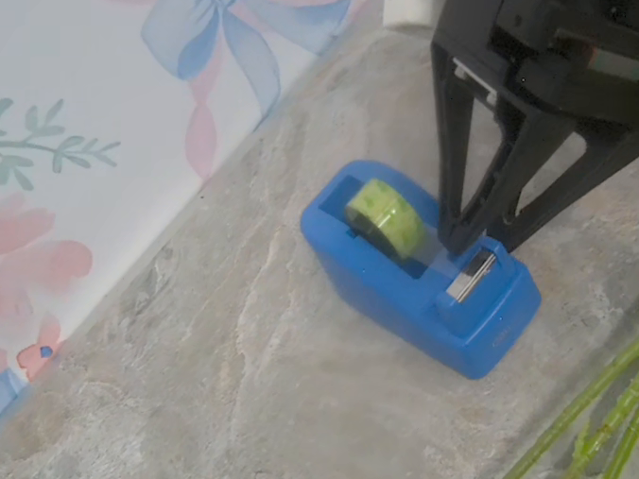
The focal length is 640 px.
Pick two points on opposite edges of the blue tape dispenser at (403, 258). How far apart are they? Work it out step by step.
Physical size ≈ 12.1 cm
Edge pixels: (317, 196), (515, 340)
Size in pixels = √((515 − 317)² + (340 − 196)²) = 245 px
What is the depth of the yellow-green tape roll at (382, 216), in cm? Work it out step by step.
Physical size ≈ 3.9 cm
Edge pixels: (356, 194), (422, 249)
Size in pixels = √((422 − 356)² + (249 − 194)²) = 86 px
Distance = focal length × physical size ÷ size in pixels = 640 × 3.9 ÷ 86 = 29.0 cm
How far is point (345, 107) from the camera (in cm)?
44.1
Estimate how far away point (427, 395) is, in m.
0.296
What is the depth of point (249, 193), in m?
0.430
